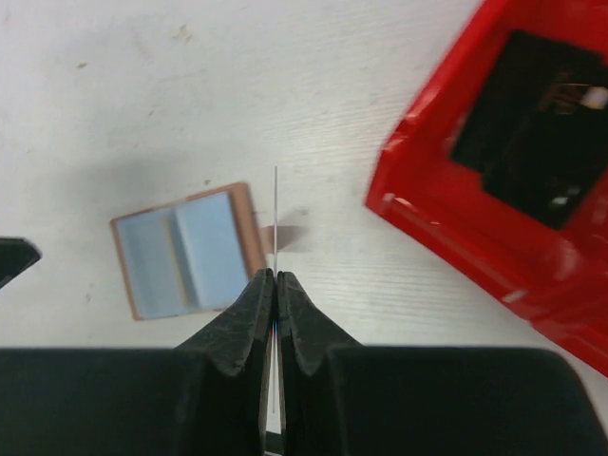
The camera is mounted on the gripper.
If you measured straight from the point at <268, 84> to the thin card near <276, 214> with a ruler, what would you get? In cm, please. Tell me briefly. 10.3 centimetres or so.
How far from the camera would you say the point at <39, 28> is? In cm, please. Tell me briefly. Maybe 41.0 centimetres.
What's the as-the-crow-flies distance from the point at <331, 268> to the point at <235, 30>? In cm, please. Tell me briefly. Close to 20.5 centimetres.
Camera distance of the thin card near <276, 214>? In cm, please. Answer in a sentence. The thin card near <276, 214> sits about 33.5 centimetres away.
